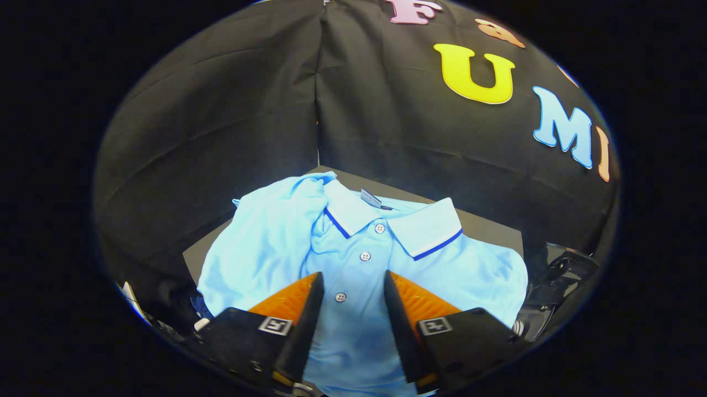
The dark desk at x=486, y=226 has a depth from the camera of 21.9 centimeters.
The distance between the lens and the shirt at x=359, y=264 is 15.8 centimeters.
Between the collar at x=425, y=226 and the point at x=431, y=314, the one that lies farther from the camera is the collar at x=425, y=226.
The point at x=429, y=258 is at a depth of 15.6 centimeters.
